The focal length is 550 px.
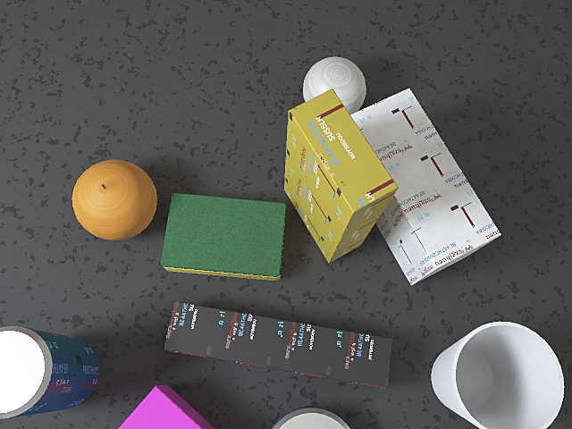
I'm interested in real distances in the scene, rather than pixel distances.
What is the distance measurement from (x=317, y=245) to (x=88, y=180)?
230 mm

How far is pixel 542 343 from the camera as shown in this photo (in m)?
0.434

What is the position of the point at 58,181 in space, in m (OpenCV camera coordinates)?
(-0.237, -0.034, 0.577)

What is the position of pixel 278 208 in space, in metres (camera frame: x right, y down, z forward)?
(-0.008, -0.006, 0.544)

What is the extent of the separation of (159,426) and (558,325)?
0.394m

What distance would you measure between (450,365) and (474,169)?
24.2 centimetres

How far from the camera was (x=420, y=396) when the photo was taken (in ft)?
1.715

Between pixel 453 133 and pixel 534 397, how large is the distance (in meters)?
0.286

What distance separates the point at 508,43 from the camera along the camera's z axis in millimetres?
638

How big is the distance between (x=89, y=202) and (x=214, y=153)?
14.6cm

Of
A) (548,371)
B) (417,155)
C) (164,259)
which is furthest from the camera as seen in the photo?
(164,259)

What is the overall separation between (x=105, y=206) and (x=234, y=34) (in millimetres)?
263

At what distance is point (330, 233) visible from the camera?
48.5 centimetres

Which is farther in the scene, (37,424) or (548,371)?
(37,424)

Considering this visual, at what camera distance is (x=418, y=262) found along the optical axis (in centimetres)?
50.1

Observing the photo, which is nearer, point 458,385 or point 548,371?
point 548,371

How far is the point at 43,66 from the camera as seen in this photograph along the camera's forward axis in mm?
615

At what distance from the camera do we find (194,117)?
60.1 centimetres

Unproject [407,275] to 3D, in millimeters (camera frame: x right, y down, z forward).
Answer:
(123, 62, 548)

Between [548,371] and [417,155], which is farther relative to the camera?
[417,155]

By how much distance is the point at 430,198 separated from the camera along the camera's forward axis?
0.484 metres

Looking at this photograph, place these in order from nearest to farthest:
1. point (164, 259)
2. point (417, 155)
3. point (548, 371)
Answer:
point (548, 371) < point (417, 155) < point (164, 259)

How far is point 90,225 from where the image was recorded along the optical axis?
50.8 centimetres
